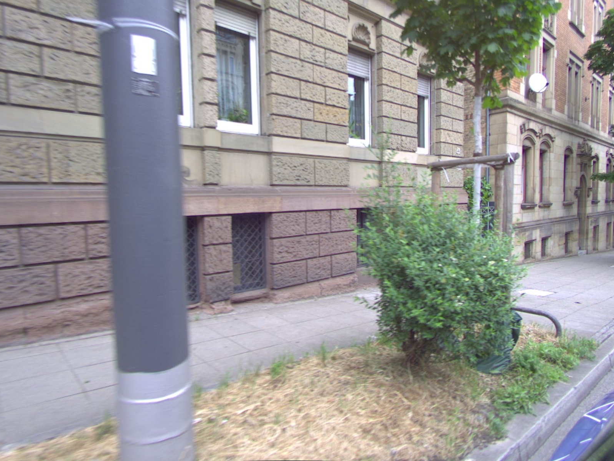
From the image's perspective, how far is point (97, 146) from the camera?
412 centimetres

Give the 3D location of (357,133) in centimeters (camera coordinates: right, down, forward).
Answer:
(39, -73, 300)

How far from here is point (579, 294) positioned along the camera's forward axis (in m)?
8.14

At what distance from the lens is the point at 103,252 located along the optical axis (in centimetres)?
414

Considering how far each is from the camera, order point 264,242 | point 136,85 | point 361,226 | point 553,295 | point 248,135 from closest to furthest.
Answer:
point 136,85, point 361,226, point 248,135, point 264,242, point 553,295

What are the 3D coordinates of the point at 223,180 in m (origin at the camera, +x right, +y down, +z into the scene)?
(-1.20, -0.69, 5.36)

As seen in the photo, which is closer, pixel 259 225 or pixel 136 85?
pixel 136 85

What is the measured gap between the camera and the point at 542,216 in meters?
14.3

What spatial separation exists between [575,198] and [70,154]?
1922 cm

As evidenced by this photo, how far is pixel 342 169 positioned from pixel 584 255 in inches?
590

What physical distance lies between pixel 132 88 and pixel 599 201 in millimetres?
23781

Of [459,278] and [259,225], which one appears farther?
[459,278]

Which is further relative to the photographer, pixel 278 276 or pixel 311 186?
pixel 311 186

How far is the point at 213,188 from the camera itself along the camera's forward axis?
16.7 feet

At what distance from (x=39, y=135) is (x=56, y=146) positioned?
0.17m

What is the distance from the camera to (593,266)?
510 inches

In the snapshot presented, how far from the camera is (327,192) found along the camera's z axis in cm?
647

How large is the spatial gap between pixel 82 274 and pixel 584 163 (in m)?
21.0

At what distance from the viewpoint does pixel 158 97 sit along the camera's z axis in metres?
1.63

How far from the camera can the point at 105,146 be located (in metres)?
4.19

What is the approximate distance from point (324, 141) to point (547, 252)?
1264 centimetres

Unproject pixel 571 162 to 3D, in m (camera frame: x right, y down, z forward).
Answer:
(11.41, -2.82, 16.98)

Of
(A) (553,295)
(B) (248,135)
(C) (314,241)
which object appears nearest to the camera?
(B) (248,135)
